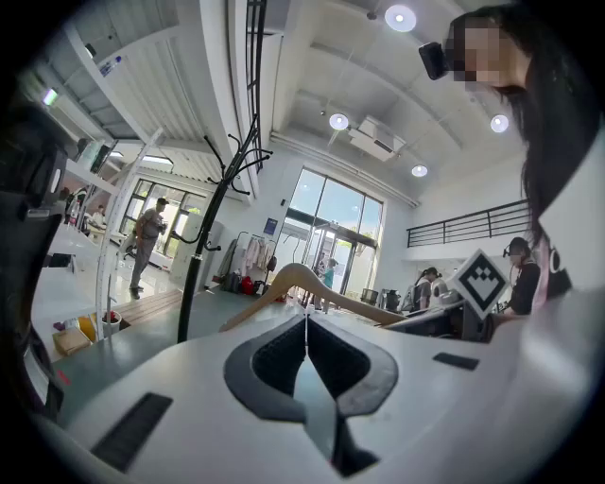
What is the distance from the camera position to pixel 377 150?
3869mm

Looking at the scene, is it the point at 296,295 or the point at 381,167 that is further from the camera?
the point at 381,167

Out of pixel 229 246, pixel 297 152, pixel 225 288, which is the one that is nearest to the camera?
pixel 225 288

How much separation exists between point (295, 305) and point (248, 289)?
4.376ft

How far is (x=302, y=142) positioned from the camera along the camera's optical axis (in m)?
4.066

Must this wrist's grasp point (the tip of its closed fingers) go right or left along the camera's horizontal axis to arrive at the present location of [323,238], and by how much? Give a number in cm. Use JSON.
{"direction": "right", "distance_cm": 63.1}

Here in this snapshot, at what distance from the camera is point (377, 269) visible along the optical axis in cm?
468.6

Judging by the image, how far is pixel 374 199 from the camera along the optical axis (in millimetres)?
5332

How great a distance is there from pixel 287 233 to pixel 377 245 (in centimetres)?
336.7

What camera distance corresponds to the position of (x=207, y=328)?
1.398 metres

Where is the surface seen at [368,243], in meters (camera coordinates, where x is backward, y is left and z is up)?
(-5.008, -2.368, -0.032)

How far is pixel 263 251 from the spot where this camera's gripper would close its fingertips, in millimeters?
3656

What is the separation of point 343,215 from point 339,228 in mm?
526

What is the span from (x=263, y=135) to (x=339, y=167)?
2.688 m

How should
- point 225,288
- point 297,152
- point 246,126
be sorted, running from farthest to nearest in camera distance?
1. point 297,152
2. point 225,288
3. point 246,126

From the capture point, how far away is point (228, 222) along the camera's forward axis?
3.739 meters

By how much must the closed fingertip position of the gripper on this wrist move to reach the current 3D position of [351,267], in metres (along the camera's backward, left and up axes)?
(-4.684, -1.633, -0.837)

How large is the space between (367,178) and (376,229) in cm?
196.8

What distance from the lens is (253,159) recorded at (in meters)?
2.619

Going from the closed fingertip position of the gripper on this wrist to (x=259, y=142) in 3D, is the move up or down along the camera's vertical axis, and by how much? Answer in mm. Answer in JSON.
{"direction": "up", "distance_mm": 2642}

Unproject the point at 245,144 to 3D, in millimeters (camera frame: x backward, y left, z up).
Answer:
(-650, 318, 534)

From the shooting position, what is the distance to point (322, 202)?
4.724 meters

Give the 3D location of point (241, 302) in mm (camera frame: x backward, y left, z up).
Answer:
(-2743, 1321, -1259)

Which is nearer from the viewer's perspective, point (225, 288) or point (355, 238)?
point (225, 288)

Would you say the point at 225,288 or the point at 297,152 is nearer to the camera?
the point at 225,288

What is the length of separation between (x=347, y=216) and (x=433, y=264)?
3.862 meters

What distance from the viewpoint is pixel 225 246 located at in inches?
142.83
